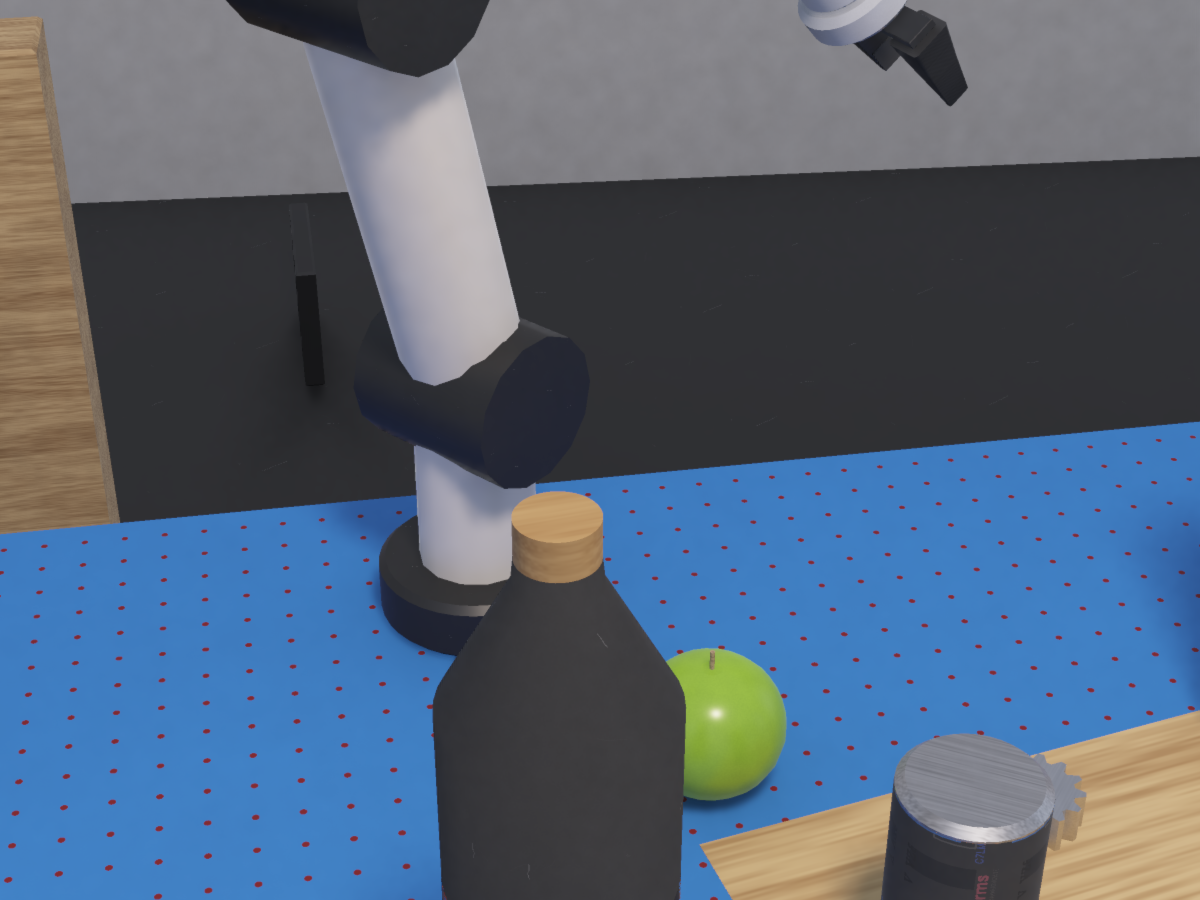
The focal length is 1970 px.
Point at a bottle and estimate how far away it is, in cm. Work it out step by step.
Pixel: (559, 731)
Edge pixels: (435, 695), (684, 695)
Apparent span = 684 - 435 = 249 px
Physical span ~ 8.5 cm
Depth = focal length * physical span / apparent span = 1970 * 8.5 / 249 = 67.2 cm
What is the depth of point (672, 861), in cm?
69.9
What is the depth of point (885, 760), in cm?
101.0
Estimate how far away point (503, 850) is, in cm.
66.7
